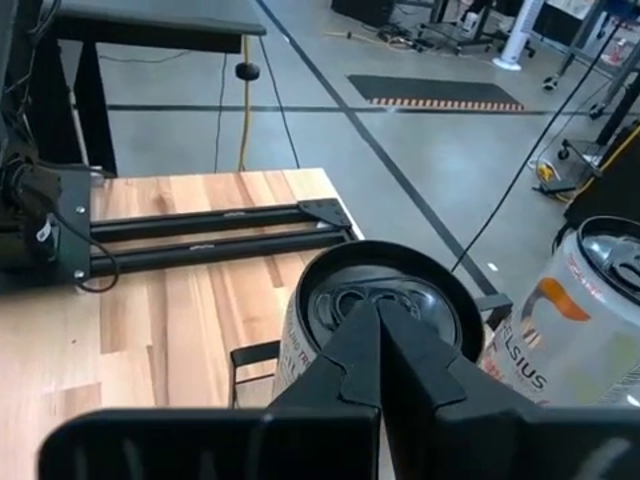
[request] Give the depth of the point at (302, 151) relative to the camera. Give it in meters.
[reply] About 2.35 m
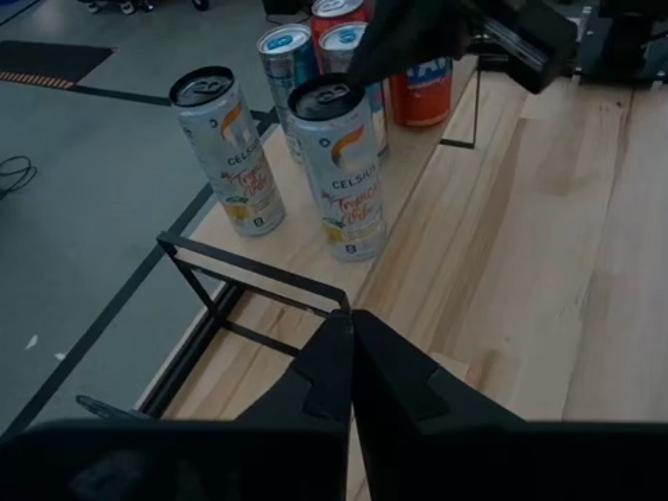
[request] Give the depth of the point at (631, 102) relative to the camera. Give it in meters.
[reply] About 0.69 m
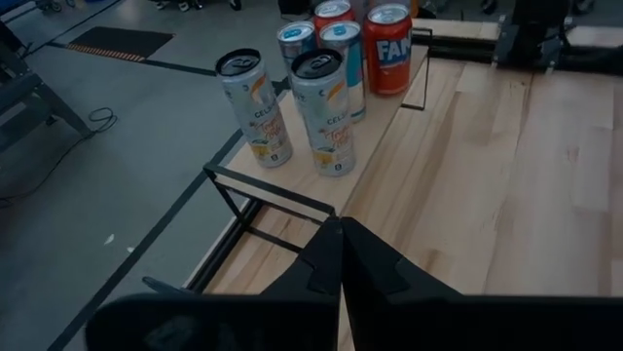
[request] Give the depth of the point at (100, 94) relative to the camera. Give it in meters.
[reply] About 2.72 m
